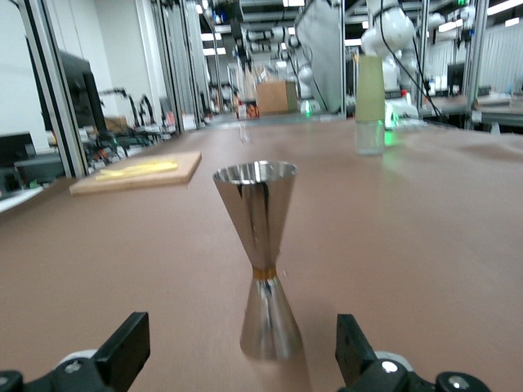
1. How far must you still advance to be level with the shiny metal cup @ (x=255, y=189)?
0.7 in
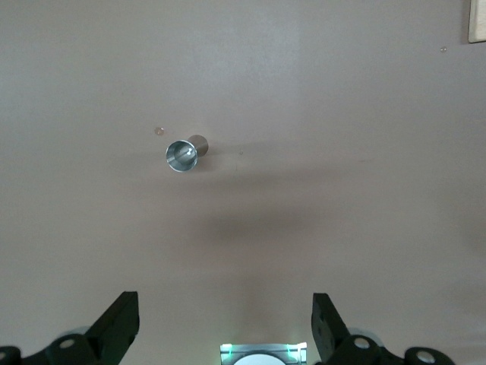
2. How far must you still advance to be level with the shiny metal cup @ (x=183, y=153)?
12.3 in
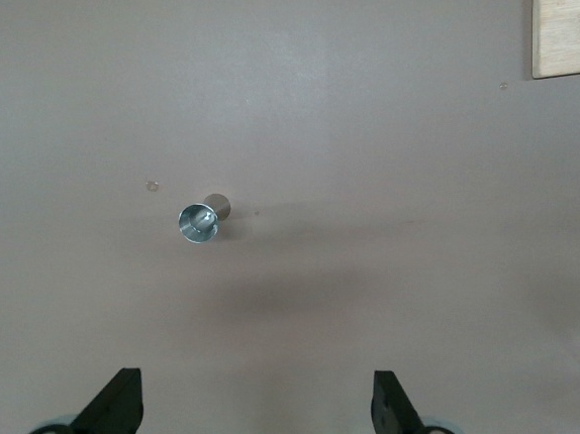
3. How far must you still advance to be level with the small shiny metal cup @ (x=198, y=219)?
12.2 in
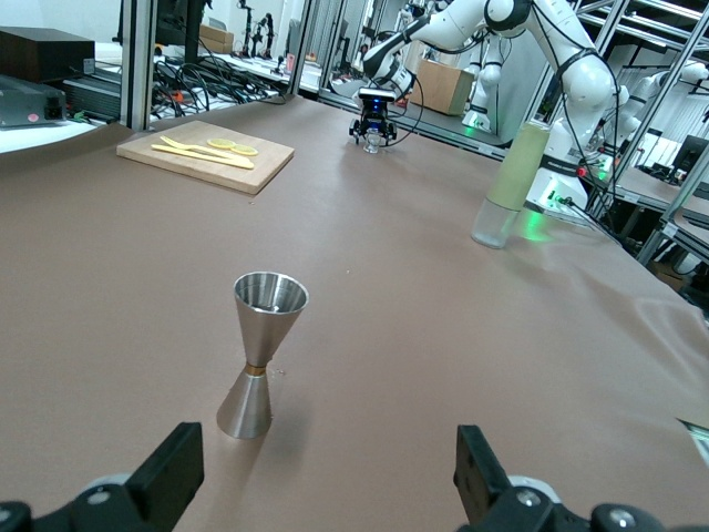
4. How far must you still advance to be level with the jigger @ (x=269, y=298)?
5.1 in
